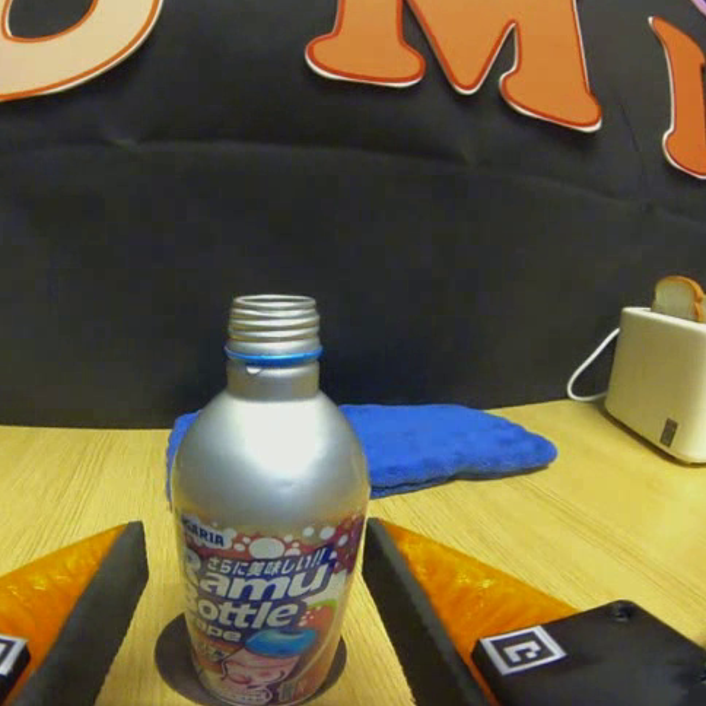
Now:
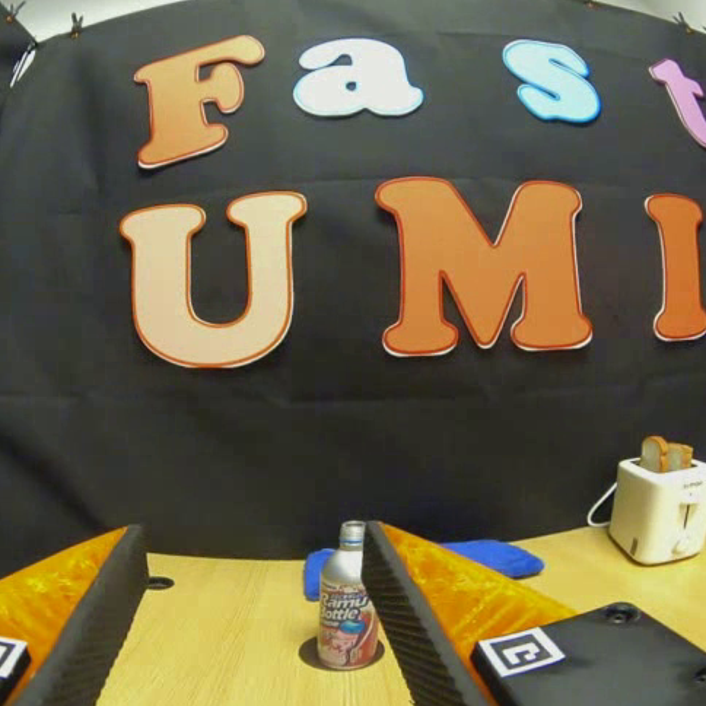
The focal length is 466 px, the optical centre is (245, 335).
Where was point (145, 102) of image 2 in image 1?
out of view
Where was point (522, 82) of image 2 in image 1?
out of view
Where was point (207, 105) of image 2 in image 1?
out of view
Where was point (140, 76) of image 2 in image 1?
out of view
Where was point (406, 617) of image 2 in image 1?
on the gripper
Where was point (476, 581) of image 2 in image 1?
on the gripper
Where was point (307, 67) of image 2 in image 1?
out of view
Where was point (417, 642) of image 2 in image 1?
on the gripper
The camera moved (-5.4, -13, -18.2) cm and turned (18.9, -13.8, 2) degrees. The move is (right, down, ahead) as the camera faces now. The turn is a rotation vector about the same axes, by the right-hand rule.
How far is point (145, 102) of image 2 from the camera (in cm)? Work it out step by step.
Same point in image 1: out of view, so can't triangulate
Depth by eye ≈ 67.9 cm
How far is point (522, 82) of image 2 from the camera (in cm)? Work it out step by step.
Same point in image 1: out of view, so can't triangulate
Depth by eye ≈ 55.2 cm
